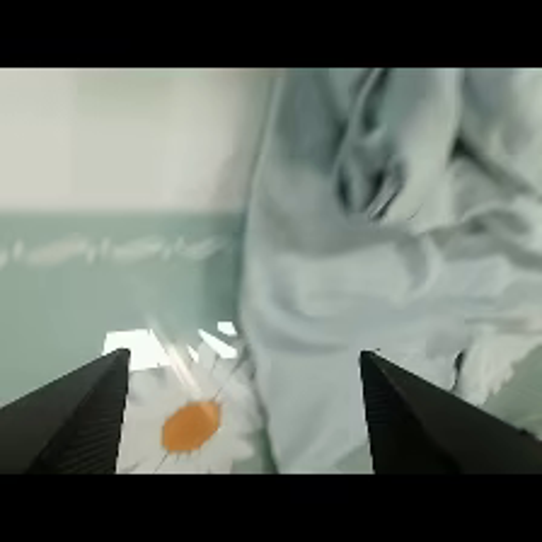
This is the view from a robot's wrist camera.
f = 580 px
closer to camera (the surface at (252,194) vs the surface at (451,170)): The surface at (252,194)
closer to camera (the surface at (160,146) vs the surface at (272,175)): The surface at (160,146)
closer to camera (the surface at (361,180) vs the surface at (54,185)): The surface at (54,185)
